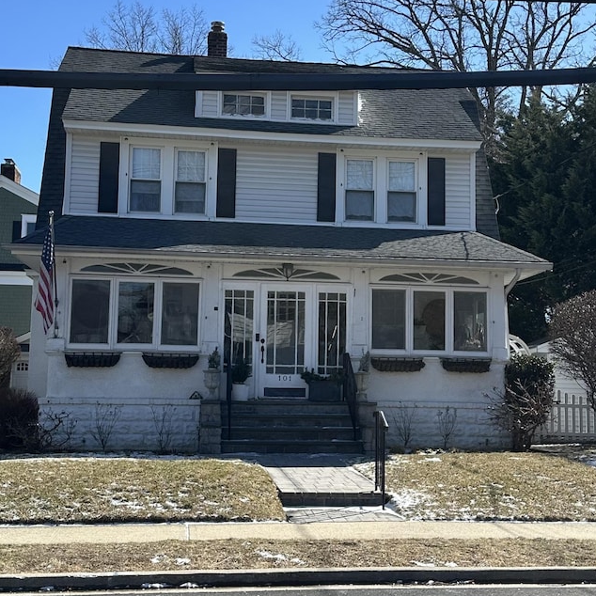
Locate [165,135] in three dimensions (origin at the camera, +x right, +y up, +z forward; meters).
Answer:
(-2.72, 3.34, 16.03)

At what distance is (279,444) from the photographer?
43.3 ft

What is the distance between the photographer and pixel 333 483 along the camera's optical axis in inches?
425

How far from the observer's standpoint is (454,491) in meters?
10.4

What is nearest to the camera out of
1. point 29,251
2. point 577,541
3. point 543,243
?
point 577,541

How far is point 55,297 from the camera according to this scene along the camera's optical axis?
14.4 metres

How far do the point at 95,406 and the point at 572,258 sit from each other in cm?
1576

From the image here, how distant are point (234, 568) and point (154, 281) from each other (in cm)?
863

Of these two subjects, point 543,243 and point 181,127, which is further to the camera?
point 543,243

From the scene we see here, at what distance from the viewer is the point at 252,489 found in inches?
392

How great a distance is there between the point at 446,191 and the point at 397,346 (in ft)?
12.7

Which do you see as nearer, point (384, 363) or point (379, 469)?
point (379, 469)

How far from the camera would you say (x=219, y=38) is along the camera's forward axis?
1999 cm

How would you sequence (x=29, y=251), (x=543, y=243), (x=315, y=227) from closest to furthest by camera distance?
(x=29, y=251) < (x=315, y=227) < (x=543, y=243)

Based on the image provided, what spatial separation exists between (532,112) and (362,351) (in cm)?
1524

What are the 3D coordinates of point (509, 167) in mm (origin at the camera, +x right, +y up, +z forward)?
(7113, 4388, 26226)

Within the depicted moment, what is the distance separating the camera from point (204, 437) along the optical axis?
518 inches

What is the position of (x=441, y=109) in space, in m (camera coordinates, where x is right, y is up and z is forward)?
(3.40, 4.47, 18.45)

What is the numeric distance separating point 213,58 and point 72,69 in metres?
3.41

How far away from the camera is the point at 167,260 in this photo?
48.2 ft

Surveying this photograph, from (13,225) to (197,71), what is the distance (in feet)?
42.6

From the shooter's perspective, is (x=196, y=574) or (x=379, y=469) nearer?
(x=196, y=574)

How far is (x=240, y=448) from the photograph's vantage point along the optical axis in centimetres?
1320
